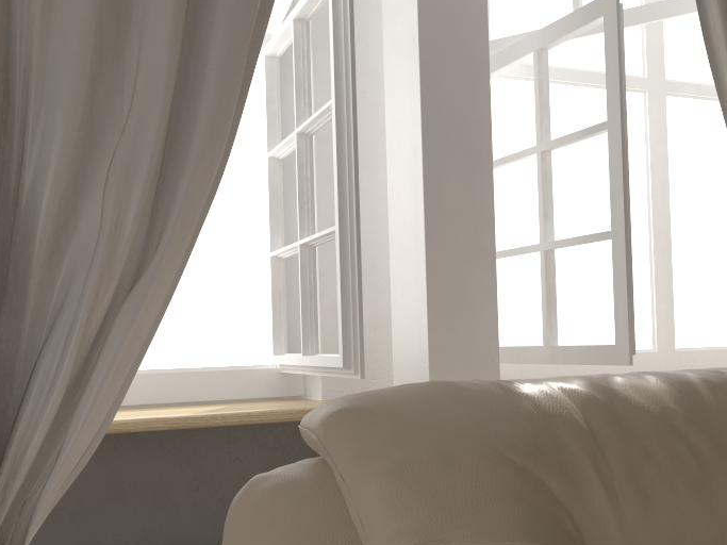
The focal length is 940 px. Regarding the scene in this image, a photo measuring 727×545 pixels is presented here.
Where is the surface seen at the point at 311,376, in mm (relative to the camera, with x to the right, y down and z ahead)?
(-144, 288, 2607)

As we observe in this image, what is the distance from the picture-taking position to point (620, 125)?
2287 millimetres

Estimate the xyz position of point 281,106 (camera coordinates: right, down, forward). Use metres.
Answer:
(-0.23, -0.46, 2.68)

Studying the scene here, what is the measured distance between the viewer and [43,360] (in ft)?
5.19

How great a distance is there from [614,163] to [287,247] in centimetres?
83

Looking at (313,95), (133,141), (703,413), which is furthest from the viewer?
(313,95)

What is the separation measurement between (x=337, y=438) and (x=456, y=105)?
1.36 meters

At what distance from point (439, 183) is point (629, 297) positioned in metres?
0.54

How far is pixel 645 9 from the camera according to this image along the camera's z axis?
2617 millimetres

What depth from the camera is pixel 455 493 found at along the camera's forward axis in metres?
1.04

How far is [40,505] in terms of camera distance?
1.56 meters

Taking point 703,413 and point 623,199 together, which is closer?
point 703,413

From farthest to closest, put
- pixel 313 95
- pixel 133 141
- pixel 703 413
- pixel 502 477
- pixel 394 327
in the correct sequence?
pixel 313 95, pixel 394 327, pixel 133 141, pixel 703 413, pixel 502 477

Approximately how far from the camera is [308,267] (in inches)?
90.4

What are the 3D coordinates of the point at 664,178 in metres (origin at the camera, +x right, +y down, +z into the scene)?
(1.03, -0.32, 3.22)

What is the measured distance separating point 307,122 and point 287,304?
2.00 feet

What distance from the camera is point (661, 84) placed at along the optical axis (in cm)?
325

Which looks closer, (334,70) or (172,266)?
(172,266)

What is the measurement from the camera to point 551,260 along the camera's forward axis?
2.59m

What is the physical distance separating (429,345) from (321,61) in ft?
2.86

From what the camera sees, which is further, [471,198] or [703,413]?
[471,198]

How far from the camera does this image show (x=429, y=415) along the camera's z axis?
1160 millimetres

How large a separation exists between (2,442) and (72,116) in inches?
22.2
